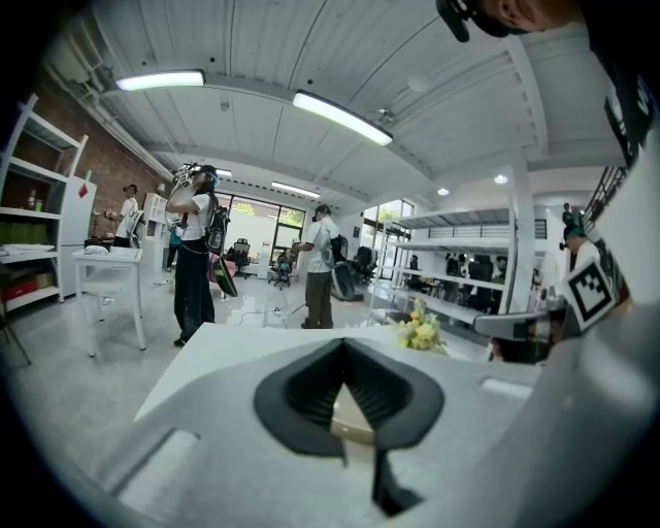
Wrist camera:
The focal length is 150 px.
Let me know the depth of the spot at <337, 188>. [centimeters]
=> Looks like 356.7 centimeters.
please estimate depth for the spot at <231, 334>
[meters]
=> Maybe 0.376 meters.
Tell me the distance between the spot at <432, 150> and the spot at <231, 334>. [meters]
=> 2.970 meters or so.
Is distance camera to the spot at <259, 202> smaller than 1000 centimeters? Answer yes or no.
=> Yes
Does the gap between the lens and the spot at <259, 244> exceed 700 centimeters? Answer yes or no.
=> No
